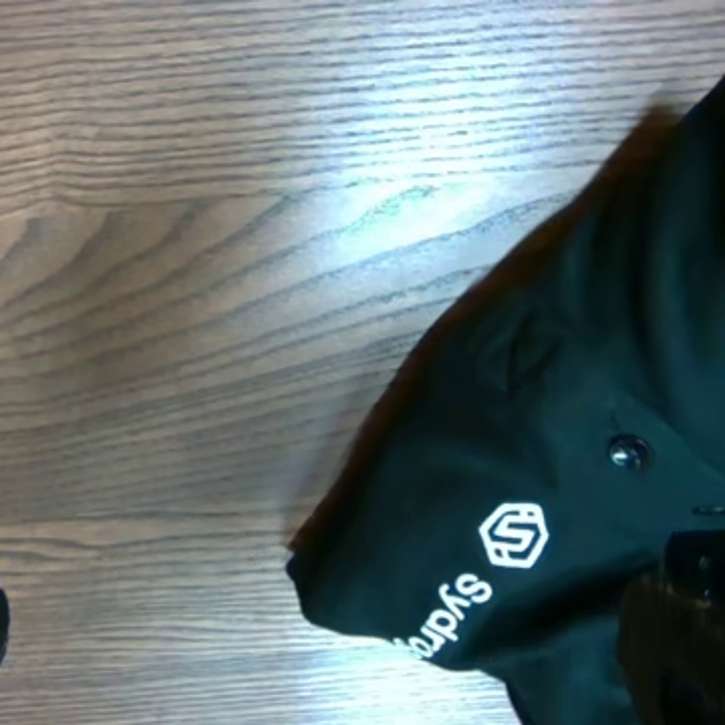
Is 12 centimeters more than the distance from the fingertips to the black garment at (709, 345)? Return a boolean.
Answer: False
